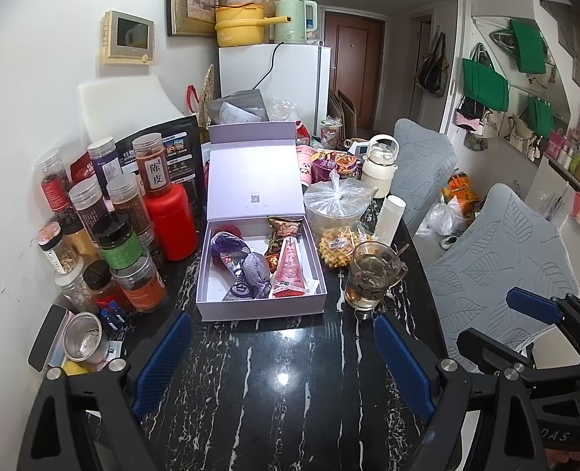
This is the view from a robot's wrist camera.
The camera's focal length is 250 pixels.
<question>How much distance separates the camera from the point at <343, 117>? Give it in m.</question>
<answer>Approx. 1.101m</answer>
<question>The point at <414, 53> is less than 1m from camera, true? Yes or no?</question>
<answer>No</answer>
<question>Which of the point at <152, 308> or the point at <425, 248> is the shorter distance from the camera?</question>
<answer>The point at <152, 308></answer>
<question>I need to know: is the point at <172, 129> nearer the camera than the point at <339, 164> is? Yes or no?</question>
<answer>Yes</answer>
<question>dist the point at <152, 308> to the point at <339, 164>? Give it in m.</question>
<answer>Approx. 0.594m</answer>
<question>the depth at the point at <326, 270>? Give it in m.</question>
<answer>Approx. 0.524m</answer>
